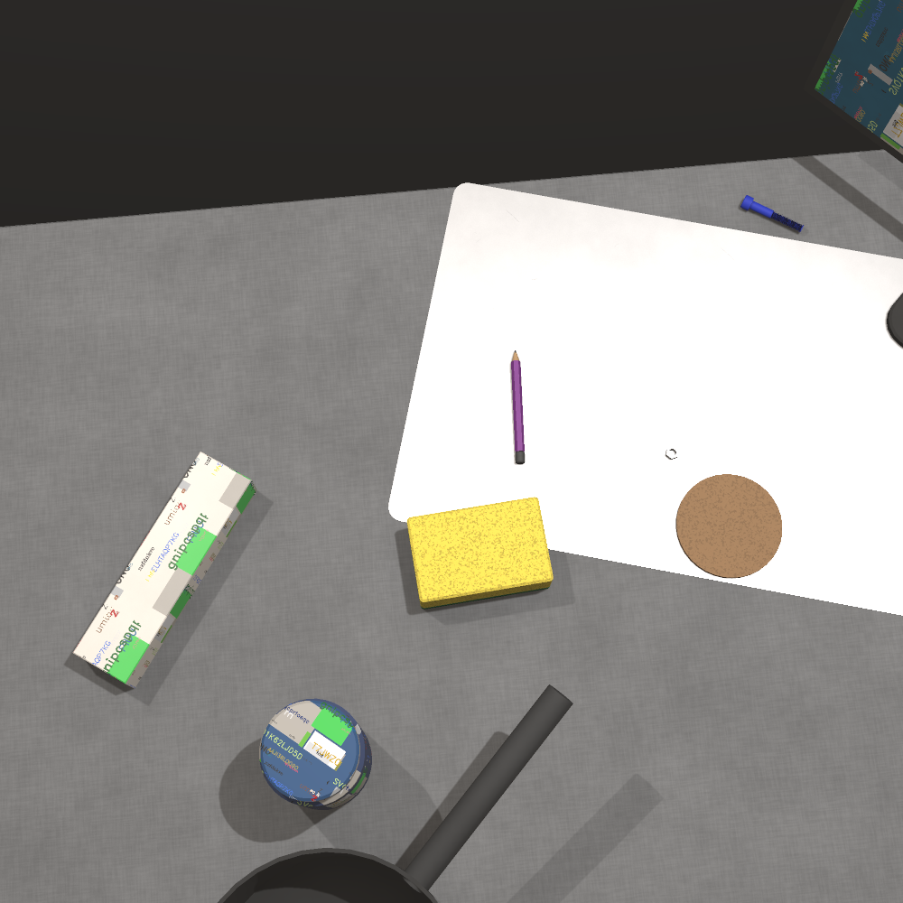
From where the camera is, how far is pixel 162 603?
3.743 ft

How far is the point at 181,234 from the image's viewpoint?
1.266 meters

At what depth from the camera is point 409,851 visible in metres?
1.125

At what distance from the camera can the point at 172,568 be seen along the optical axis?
45.22 inches

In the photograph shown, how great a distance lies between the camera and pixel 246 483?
3.831ft

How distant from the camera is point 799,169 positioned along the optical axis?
4.214 feet

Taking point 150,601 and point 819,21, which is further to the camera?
point 819,21

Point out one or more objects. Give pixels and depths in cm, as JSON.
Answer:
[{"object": "box", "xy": [166, 570], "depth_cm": 114.8}, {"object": "sponge", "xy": [479, 553], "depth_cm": 115.0}]

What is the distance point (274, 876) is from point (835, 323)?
0.663 meters

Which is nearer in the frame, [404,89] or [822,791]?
[822,791]

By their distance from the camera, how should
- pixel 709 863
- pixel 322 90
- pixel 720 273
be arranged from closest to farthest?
pixel 709 863
pixel 720 273
pixel 322 90

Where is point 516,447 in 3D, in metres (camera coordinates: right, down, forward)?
(0.055, -0.003, 1.206)

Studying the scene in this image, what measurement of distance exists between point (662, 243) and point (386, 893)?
0.600 metres

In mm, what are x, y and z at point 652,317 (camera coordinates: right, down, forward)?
(176, -117, 1245)

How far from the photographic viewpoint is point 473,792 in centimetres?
101.4

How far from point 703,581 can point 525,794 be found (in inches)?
8.98

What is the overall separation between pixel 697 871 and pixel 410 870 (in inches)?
9.84

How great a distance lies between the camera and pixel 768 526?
46.91 inches
